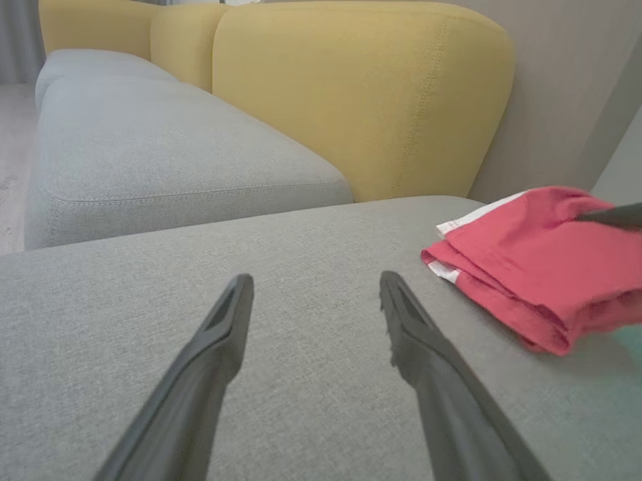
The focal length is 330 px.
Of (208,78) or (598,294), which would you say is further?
(208,78)

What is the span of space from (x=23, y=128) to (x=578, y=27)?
2242 millimetres

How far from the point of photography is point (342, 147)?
0.776 meters

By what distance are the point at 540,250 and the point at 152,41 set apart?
2612mm

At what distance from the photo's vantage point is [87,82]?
3.310 ft

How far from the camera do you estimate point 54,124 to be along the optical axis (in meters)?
0.649

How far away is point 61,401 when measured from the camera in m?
0.148

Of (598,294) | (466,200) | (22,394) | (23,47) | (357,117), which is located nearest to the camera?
(22,394)

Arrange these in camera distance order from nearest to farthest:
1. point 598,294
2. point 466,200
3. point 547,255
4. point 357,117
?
point 598,294, point 547,255, point 466,200, point 357,117

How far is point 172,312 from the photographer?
0.214 metres

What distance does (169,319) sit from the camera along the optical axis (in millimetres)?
208

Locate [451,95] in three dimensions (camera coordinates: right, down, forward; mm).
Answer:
(244, -272, 625)

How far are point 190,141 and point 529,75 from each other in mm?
688

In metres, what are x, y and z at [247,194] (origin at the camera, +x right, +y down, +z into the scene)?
(-0.124, -0.077, 0.556)

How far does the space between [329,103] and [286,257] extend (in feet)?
2.013

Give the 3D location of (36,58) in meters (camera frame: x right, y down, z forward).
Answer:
(-2.315, -1.491, 2.557)

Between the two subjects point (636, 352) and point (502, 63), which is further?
point (502, 63)

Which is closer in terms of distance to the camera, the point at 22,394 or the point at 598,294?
the point at 22,394

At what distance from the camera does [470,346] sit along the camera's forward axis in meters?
0.235

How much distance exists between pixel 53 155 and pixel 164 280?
0.447 metres

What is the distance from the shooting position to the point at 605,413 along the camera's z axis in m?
0.208

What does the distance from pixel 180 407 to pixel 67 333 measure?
0.178m

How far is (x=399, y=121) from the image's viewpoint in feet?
2.146
